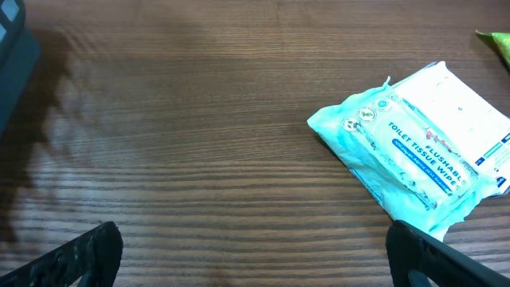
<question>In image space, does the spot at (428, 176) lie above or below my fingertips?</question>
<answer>above</answer>
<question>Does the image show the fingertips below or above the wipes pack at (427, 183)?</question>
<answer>below</answer>
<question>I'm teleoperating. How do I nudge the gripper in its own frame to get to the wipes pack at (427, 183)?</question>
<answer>right 4.6 in, down 1.1 in, forward 2.9 in</answer>
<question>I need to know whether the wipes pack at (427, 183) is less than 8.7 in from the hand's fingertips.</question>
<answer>yes</answer>
